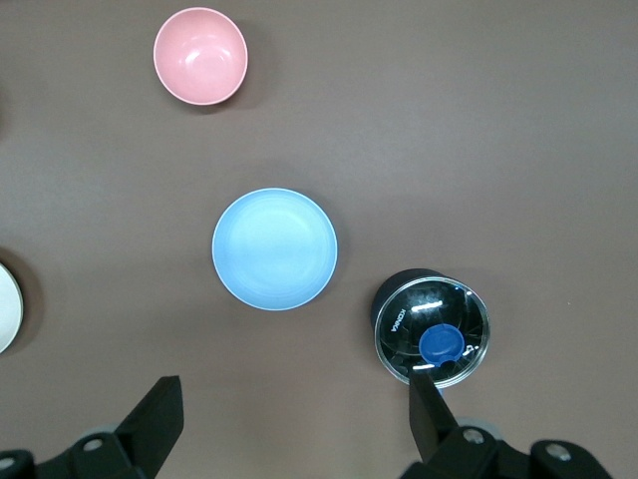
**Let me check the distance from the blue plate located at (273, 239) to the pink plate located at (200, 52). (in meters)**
About 0.311 m apart.

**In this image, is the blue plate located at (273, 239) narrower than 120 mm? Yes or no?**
No.

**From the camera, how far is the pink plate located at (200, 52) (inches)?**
Depth: 23.3 in.

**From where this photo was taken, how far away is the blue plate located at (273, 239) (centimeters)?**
Maybe 63.7 cm.

